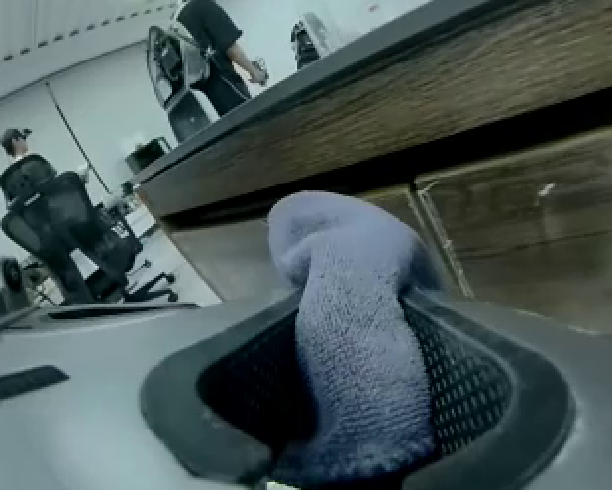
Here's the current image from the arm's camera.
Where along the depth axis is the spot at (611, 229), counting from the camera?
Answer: About 12.4 centimetres.
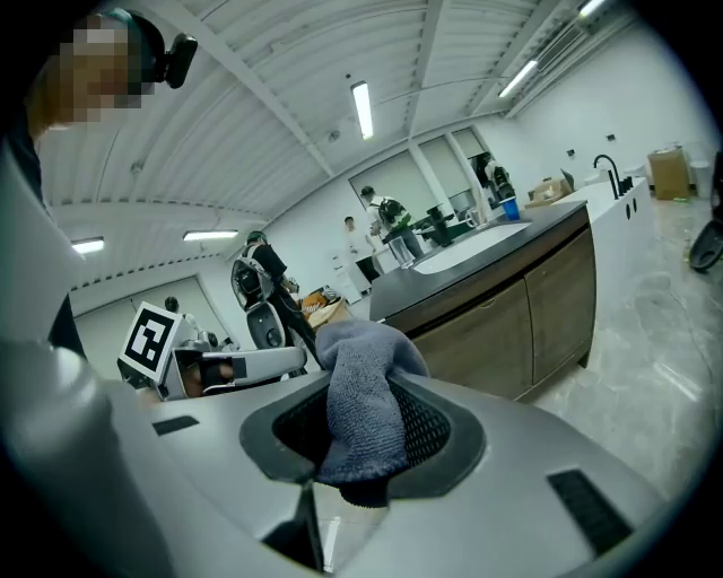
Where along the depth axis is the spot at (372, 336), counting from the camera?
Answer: About 10.1 centimetres.
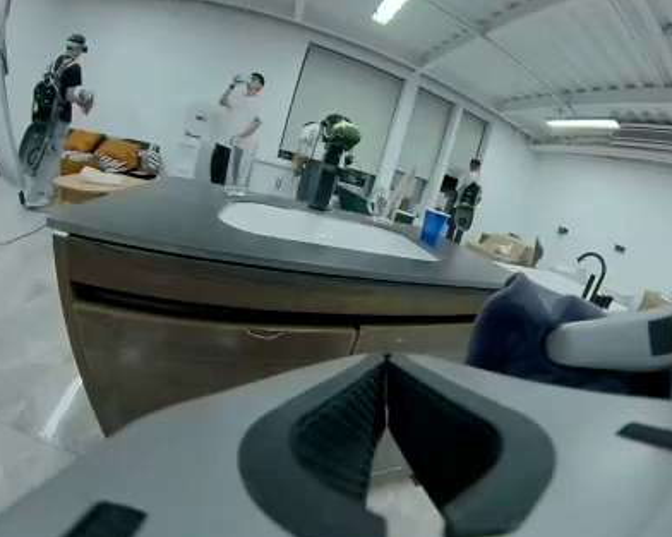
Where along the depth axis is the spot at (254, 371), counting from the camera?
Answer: About 35.0 centimetres.
